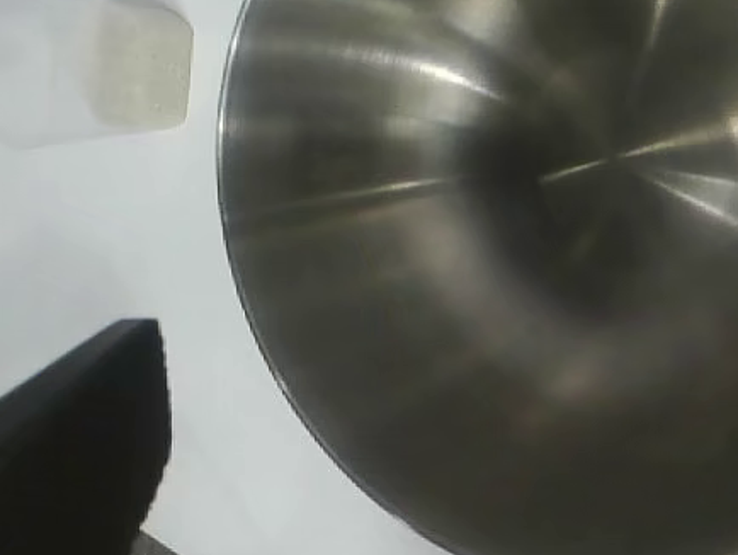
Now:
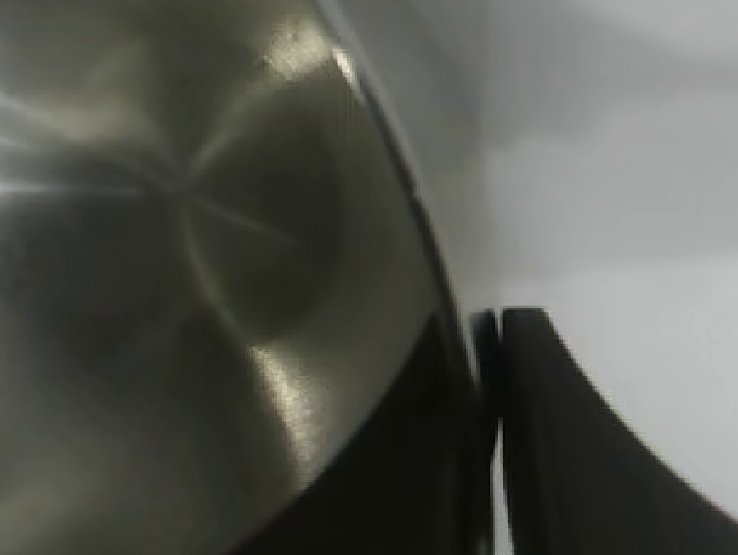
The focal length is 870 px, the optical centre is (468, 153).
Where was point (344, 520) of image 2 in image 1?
on the gripper
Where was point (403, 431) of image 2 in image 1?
on the gripper
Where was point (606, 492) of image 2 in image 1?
on the gripper
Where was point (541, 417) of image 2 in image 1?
on the gripper
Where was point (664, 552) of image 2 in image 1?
on the gripper
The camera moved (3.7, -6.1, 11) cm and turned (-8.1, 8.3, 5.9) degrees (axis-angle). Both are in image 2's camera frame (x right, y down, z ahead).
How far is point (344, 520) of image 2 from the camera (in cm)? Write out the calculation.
Same point in image 1: it moves with the camera, so can't triangulate
Estimated depth ≈ 7.2 cm
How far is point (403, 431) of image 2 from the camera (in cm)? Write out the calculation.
Same point in image 1: it moves with the camera, so can't triangulate
Estimated depth ≈ 8.7 cm
